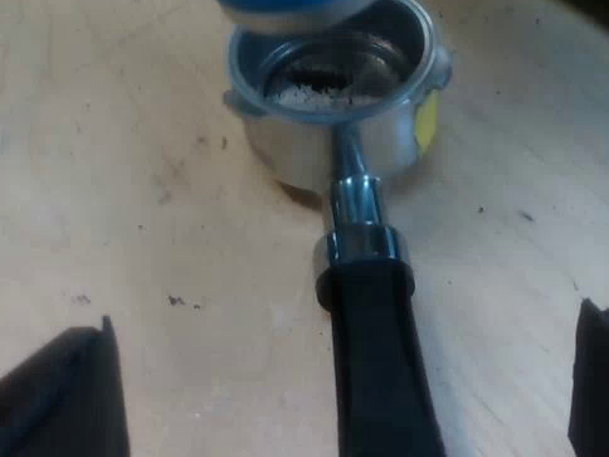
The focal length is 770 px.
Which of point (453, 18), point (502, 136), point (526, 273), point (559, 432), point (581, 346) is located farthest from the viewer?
point (453, 18)

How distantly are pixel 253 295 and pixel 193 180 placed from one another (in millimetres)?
46

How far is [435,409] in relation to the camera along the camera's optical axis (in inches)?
7.64

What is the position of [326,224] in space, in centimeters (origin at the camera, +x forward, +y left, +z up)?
(21.9, -0.6, 0.1)

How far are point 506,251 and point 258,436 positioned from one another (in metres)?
0.086

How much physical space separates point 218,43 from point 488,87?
0.095 metres

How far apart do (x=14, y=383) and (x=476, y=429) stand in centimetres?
13.0

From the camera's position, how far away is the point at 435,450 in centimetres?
16.5

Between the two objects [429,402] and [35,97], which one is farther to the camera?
[35,97]

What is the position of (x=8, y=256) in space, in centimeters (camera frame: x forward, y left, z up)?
(23.0, 8.6, -0.8)

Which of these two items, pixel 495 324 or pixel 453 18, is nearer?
pixel 495 324

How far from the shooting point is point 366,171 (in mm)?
209

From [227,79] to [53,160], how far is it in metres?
0.062

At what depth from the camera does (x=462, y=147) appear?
0.239m

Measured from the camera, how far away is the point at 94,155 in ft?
0.814

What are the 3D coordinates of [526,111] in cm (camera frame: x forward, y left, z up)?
(24.5, -7.2, 3.8)

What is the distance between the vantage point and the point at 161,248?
0.745 feet

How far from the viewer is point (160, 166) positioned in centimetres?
24.4

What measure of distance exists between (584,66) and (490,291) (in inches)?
3.69

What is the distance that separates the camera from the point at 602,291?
20.8 cm

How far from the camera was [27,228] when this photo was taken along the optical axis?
23.5 centimetres

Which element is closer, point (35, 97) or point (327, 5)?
point (327, 5)

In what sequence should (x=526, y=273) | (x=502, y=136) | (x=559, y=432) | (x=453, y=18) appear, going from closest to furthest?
(x=559, y=432), (x=526, y=273), (x=502, y=136), (x=453, y=18)
